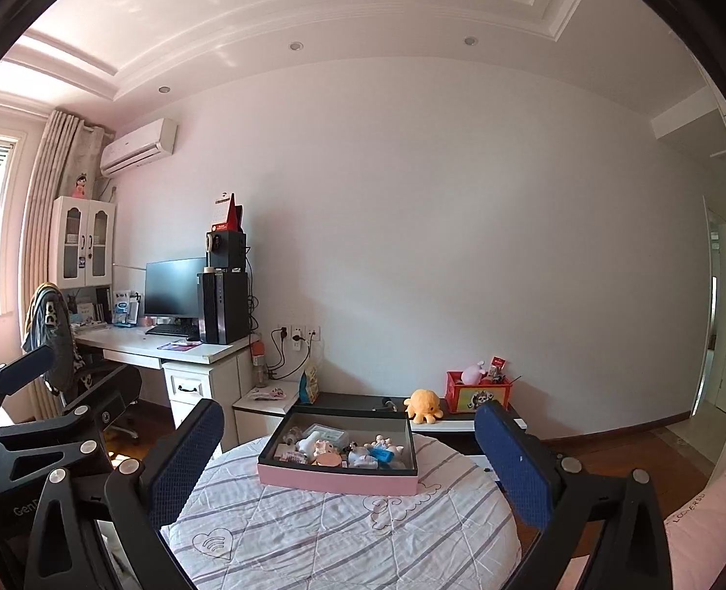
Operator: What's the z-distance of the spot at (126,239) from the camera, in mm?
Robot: 1825 mm
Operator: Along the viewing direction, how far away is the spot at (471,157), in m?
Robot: 1.563 m
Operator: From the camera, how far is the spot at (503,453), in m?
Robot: 0.087 m
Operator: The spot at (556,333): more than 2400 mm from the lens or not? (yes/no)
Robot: no
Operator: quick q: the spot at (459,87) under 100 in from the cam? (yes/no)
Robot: yes
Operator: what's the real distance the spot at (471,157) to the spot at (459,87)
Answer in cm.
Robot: 54.1 cm
